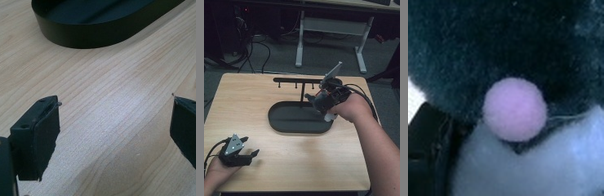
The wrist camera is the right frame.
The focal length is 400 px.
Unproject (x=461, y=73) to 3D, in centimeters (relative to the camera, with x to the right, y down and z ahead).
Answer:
(-0.7, -0.4, 6.4)

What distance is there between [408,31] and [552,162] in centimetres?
3.2

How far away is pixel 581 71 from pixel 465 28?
1.9cm

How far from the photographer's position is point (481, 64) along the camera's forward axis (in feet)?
0.203

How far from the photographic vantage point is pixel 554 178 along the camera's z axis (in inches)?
2.49

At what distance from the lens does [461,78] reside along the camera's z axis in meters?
0.064

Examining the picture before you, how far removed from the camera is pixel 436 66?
0.214 feet

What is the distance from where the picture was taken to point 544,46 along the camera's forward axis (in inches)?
2.34

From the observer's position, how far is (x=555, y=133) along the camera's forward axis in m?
0.063

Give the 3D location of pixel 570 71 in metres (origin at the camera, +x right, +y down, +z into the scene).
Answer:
(0.010, -0.004, 0.061)

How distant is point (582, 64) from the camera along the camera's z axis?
60mm

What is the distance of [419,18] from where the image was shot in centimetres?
6.4

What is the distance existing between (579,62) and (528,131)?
0.013 metres

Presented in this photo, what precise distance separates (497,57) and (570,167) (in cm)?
2.1

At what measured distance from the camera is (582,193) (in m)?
0.062

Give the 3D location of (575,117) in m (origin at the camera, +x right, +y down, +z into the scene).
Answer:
(0.011, 0.003, 0.063)

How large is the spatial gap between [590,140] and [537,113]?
10mm
